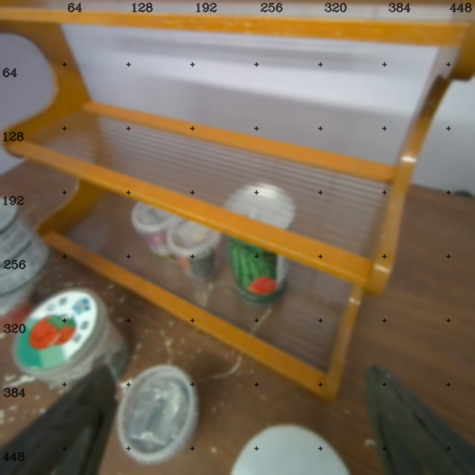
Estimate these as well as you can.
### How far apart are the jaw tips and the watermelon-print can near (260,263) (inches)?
7.4

